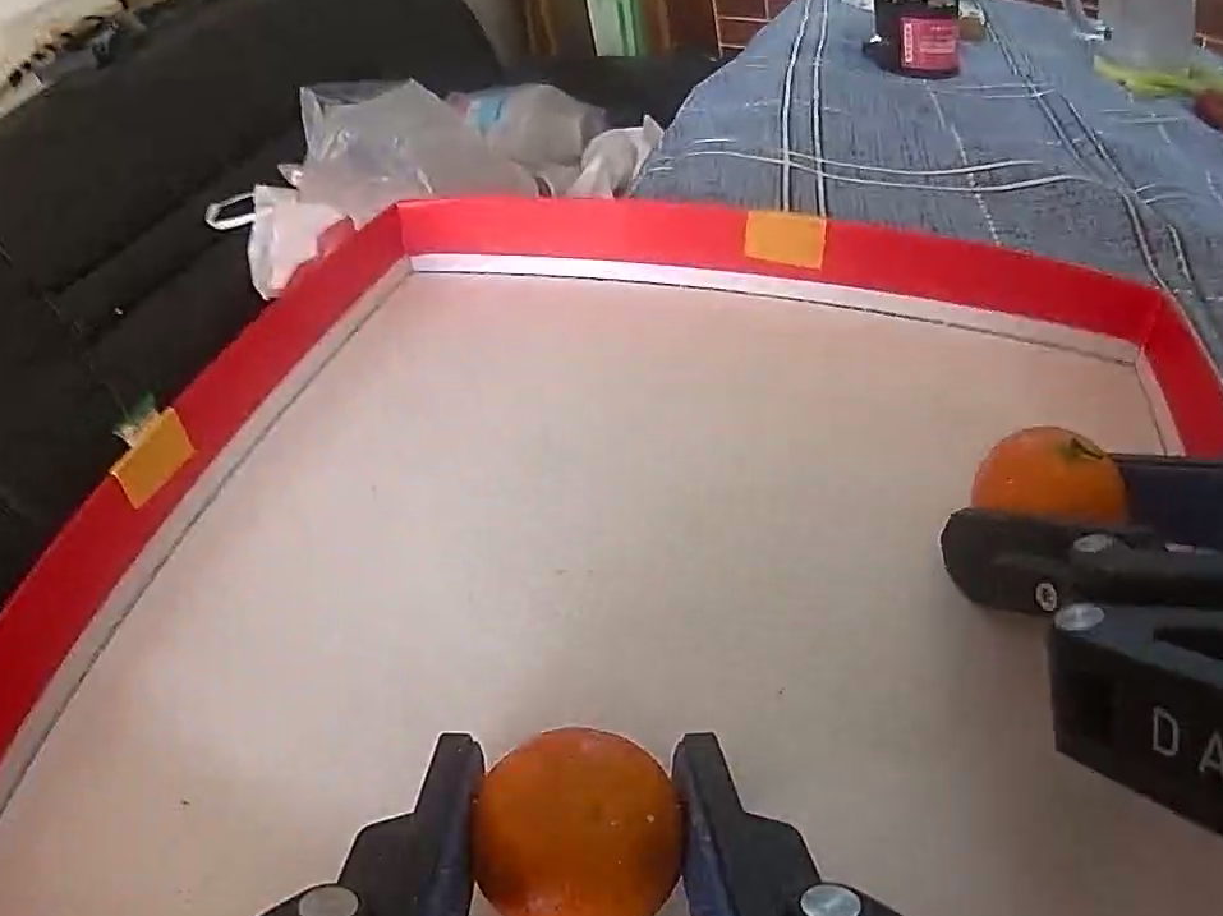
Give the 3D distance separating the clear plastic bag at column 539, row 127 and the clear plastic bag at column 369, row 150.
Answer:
35.2 cm
